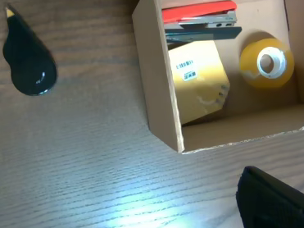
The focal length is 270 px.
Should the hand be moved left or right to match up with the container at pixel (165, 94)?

From what I can see, right.

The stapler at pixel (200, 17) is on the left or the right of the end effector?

Right!

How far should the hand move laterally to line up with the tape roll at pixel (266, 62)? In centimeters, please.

That's 17.5 cm right.

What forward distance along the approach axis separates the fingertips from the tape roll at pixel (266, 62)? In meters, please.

About 0.213 m.

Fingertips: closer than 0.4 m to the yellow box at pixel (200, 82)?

yes

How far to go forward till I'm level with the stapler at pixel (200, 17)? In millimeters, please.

217 mm or so.

